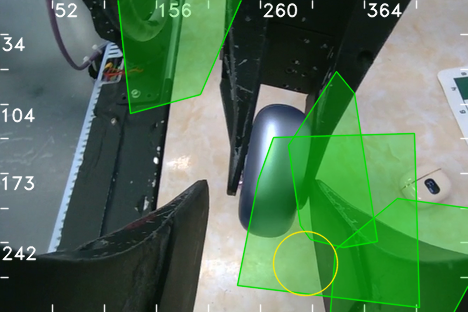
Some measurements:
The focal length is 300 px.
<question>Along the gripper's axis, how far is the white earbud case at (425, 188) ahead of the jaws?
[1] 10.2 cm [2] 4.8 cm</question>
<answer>1</answer>
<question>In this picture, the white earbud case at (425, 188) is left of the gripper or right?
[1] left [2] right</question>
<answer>2</answer>
